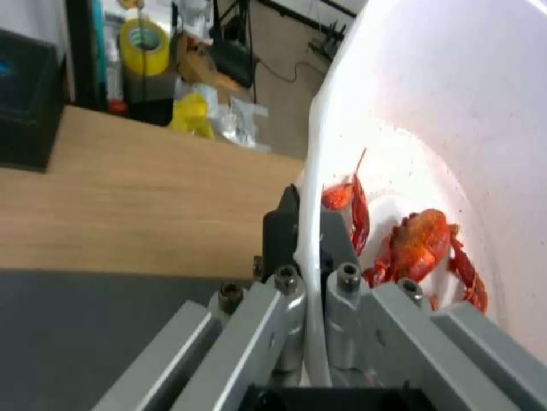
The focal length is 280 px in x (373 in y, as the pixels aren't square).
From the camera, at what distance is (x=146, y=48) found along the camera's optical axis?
2.642 feet

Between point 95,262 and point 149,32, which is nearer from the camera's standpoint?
point 95,262

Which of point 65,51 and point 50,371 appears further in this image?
point 65,51

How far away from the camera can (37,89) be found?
0.408 m

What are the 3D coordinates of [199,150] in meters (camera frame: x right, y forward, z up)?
(-0.157, 0.591, 0.090)

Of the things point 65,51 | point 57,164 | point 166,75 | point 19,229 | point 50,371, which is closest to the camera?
point 50,371

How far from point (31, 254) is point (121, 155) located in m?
0.185

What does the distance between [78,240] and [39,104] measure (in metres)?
0.161

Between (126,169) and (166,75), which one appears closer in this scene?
(126,169)

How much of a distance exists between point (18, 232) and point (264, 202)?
40.6 centimetres

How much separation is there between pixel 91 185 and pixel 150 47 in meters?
0.481

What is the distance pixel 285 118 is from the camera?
2.253 m

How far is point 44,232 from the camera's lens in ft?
1.334

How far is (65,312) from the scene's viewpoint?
14.71 inches

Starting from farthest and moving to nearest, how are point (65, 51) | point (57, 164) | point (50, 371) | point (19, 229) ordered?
point (65, 51) → point (57, 164) → point (19, 229) → point (50, 371)

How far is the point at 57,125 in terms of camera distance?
0.486 meters

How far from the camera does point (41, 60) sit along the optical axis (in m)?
0.431

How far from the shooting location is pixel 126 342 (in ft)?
1.272

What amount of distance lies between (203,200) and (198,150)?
9.8cm

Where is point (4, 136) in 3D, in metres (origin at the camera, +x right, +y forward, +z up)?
(-0.372, 0.380, 0.073)

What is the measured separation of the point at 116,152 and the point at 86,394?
1.010 ft

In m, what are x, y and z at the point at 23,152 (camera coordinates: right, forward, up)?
(-0.375, 0.409, 0.061)

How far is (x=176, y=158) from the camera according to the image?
1.827 feet
